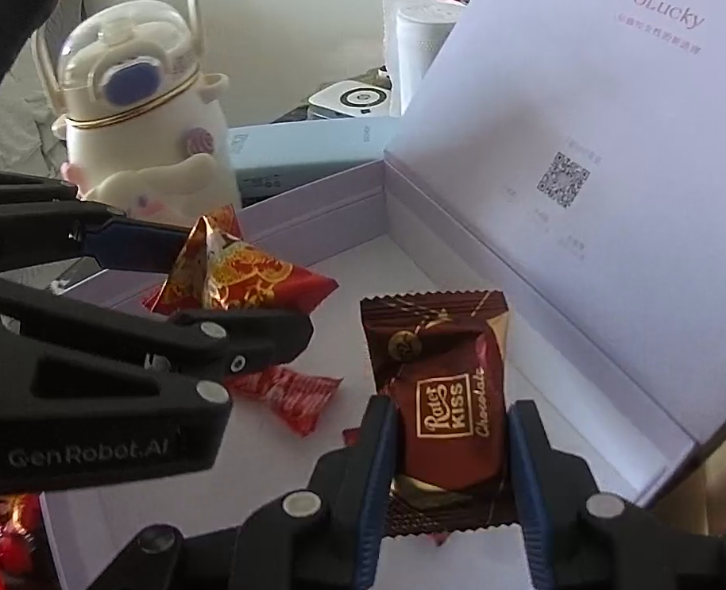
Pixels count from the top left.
How far back from the lens is the brown Ratet Kiss chocolate packet at (449, 408)? Report lengths in millimetres.
122 millimetres
what is distance of the point at (615, 93) to the camera
Report lengths in millimetres.
167 millimetres
How far does the point at (109, 293) lie from the point of view of this shot? Report lengths in millimetres.
237 millimetres
Which would the camera see as farther away: the hinged lid at (651, 67) or the point at (90, 82)?
the point at (90, 82)
What's the depth of the point at (281, 55) in this frame? Report lengths in millimetres.
604 millimetres
Is the point at (628, 187) or the point at (330, 566) the nearer one?
the point at (330, 566)
